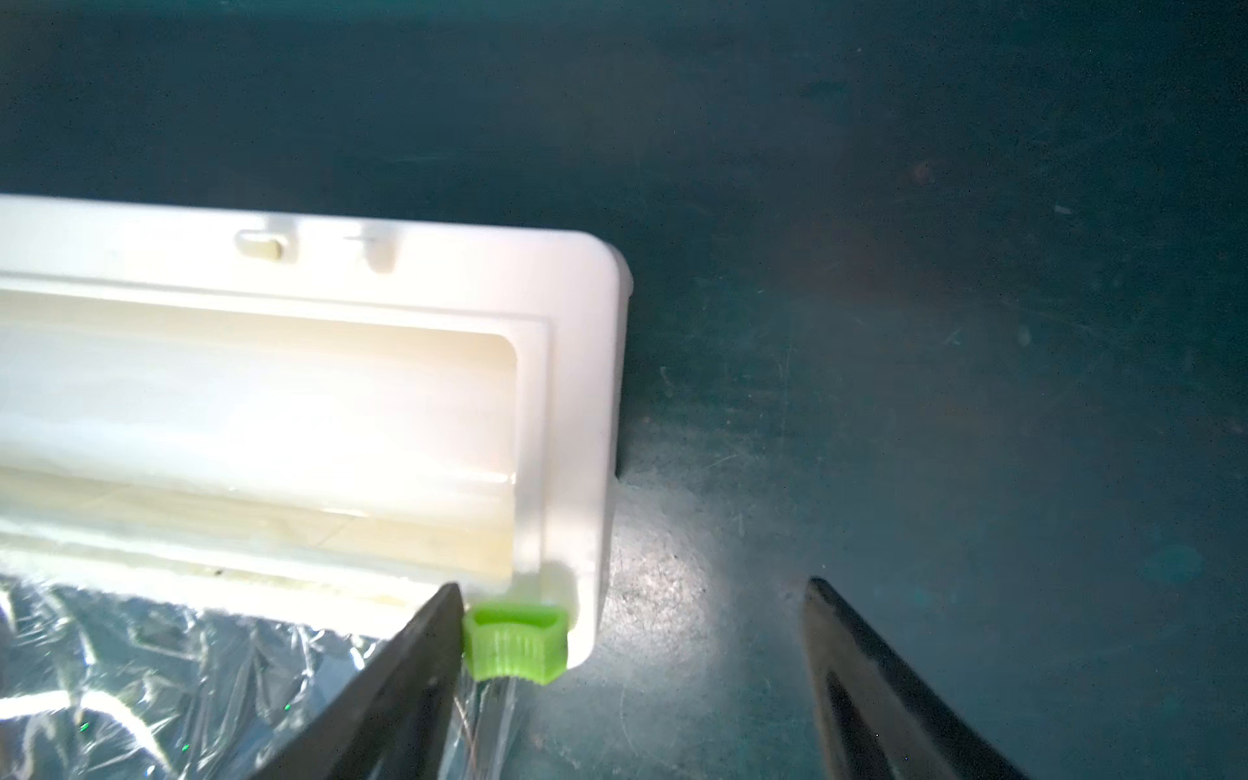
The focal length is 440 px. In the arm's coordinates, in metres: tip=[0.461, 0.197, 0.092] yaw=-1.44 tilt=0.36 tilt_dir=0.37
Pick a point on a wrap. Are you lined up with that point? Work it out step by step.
Wrap: at (168, 689)
Going straight down, the gripper lands at: (641, 491)
Error right in the picture ≈ -0.213 m
Error up in the picture ≈ -0.093 m
Picture right, in the arm's axes = (cos(yaw), sin(yaw)) = (cos(-1.44), sin(-1.44)) = (0.130, -0.991)
Picture up, in the arm's axes = (-sin(yaw), cos(yaw)) = (0.991, 0.130)
Move = error right × picture right + error up × picture up = -0.213 × (0.130, -0.991) + (-0.093) × (0.991, 0.130) = (-0.120, 0.199) m
New position = tip + move = (0.461, 0.197) + (-0.120, 0.199) = (0.341, 0.396) m
Distance to move = √((-0.120)² + 0.199²) = 0.232 m
Lined up (within 0.02 m)? 0.232 ≥ 0.02, so no
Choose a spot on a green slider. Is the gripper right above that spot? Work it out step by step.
Green slider: at (517, 642)
Going straight down, the gripper lands at: (641, 491)
Error right in the picture ≈ -0.024 m
Error up in the picture ≈ -0.004 m
Picture right, in the arm's axes = (cos(yaw), sin(yaw)) = (cos(-1.44), sin(-1.44)) = (0.130, -0.991)
Picture up, in the arm's axes = (-sin(yaw), cos(yaw)) = (0.991, 0.130)
Move = error right × picture right + error up × picture up = -0.024 × (0.130, -0.991) + (-0.004) × (0.991, 0.130) = (-0.007, 0.023) m
New position = tip + move = (0.461, 0.197) + (-0.007, 0.023) = (0.454, 0.220) m
Distance to move = √((-0.007)² + 0.023²) = 0.024 m
Lined up (within 0.02 m)? 0.024 ≥ 0.02, so no
